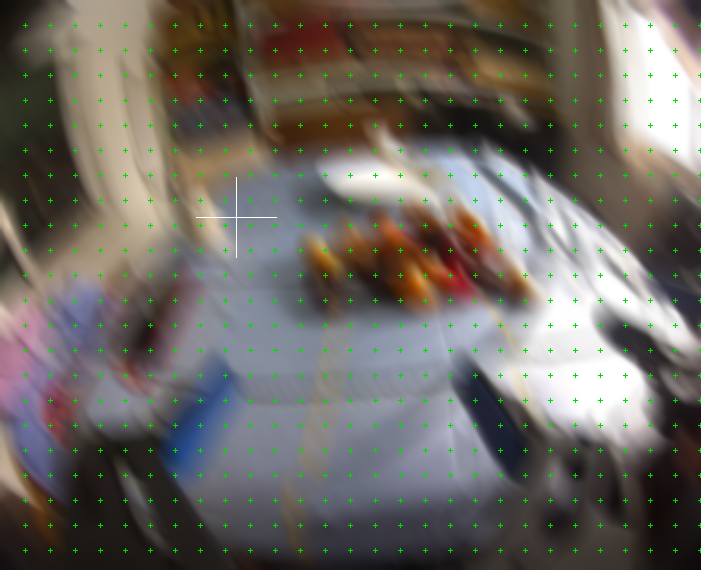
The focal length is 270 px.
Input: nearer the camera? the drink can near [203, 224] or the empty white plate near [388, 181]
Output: The drink can
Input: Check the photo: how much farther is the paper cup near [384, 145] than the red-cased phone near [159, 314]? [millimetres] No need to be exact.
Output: ~343 millimeters
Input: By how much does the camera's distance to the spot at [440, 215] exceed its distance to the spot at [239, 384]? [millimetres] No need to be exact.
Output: ~209 millimeters
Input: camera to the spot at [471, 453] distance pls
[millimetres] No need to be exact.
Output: ~132 millimeters
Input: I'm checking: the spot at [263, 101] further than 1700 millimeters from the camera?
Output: No
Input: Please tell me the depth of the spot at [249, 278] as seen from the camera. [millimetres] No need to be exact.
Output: ~336 millimeters
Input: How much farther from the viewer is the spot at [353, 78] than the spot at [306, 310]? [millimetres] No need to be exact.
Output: ~863 millimeters
